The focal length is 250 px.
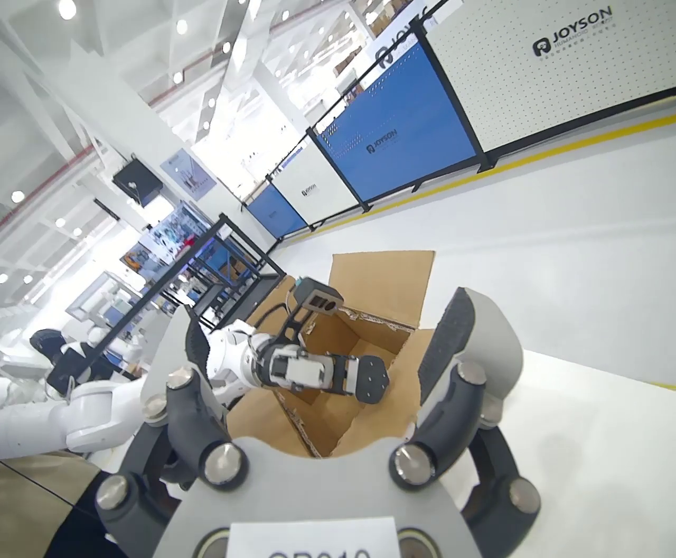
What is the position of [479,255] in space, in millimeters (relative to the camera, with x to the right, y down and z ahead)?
(839, -132, 1449)

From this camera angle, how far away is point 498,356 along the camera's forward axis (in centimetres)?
7.8

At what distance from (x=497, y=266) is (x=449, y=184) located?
1256mm

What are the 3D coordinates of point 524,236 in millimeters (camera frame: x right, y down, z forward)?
(1023, -228, 1328)

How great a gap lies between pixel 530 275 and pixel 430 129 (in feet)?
5.246

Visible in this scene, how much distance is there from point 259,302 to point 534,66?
2.147 meters

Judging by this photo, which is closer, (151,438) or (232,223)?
(151,438)

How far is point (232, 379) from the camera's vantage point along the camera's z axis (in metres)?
0.375

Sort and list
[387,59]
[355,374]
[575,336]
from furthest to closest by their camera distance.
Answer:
[387,59] → [575,336] → [355,374]

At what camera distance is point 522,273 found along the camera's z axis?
1181 mm

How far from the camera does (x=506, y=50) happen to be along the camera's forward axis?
4.777 feet

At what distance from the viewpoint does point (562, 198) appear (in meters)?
1.314

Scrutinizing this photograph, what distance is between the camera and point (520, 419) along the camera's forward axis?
348mm

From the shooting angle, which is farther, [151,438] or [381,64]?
[381,64]

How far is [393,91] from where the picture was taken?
2.039 meters

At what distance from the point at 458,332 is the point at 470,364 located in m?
0.014

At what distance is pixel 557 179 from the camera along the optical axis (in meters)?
1.437

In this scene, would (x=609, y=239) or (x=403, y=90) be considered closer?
(x=609, y=239)

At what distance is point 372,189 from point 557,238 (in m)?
2.103

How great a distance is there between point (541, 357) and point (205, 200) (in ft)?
13.443

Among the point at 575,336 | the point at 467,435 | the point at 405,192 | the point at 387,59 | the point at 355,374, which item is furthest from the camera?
the point at 405,192

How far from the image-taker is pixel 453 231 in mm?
1772

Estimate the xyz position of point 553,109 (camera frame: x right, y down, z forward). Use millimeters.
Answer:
(1465, -1129, 1554)
